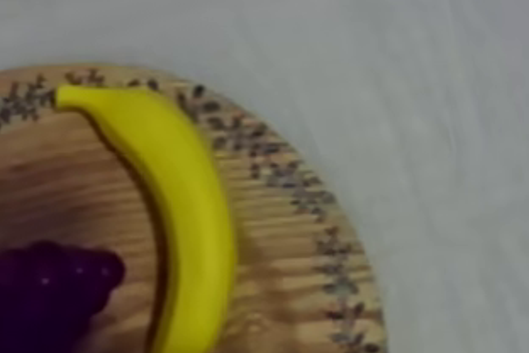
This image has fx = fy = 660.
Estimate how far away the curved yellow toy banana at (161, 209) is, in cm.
33.2
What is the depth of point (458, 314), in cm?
38.6
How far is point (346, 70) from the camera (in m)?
0.382
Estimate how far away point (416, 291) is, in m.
0.380
